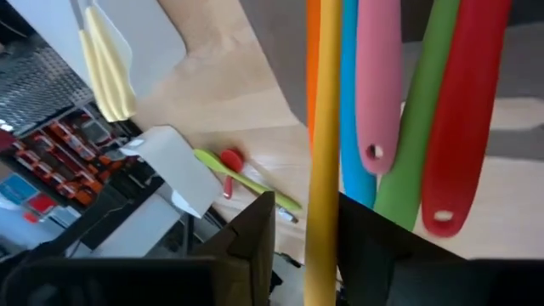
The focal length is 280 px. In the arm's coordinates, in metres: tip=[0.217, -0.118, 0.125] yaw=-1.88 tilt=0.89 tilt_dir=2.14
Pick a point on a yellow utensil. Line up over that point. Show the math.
Yellow utensil: pixel (323, 153)
Spot straight below the gripper: (347, 140)
Gap right in the picture ≈ 0.002 m
Gap up in the picture ≈ 0.025 m (as if seen from straight overhead; perspective puts the point's pixel below the landing spot)
Picture right, in the arm's axes = (cos(yaw), sin(yaw)) = (cos(-1.88), sin(-1.88)) = (-0.304, -0.953)
Picture up, in the arm's axes = (-sin(yaw), cos(yaw)) = (0.953, -0.304)
Move = gap right × picture right + gap up × picture up = 0.002 × (-0.304, -0.953) + 0.025 × (0.953, -0.304) = (0.023, -0.010) m
Goal = tip + move = (0.217, -0.118) + (0.023, -0.010) = (0.240, -0.128) m
Distance to move = √(0.023² + (-0.010)²) = 0.025 m
Lined up before moving (within 0.02 m)? 0.025 ≥ 0.02, so no
